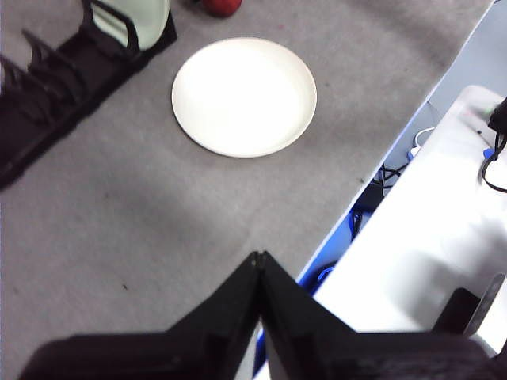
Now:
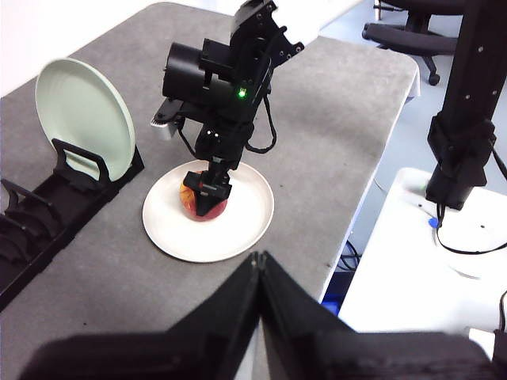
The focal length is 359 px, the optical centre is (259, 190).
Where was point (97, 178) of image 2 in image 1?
[125, 44]
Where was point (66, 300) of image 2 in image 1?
[90, 170]
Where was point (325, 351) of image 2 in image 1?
on the gripper
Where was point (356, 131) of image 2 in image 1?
[428, 30]
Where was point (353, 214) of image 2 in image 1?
[401, 129]
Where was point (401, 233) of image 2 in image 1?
[449, 160]
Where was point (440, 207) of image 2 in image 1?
[500, 137]
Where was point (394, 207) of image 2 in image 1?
[449, 129]
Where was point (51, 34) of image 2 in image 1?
out of view
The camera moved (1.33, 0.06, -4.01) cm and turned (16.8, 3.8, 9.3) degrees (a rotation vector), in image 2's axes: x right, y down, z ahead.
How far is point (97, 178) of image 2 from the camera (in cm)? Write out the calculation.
Match in image 1: (125, 44)
Lens distortion: small
Without the rotation = (125, 44) rotated by (-16.8, -3.8, -9.3) degrees = (94, 178)
Disparity in x = 94 − 97 = -3 px, too small to triangulate
Depth by eye ≈ 59.2 cm
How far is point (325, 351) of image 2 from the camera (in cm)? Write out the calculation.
Match in image 1: it moves with the camera, so can't triangulate
Depth by eye ≈ 5.3 cm
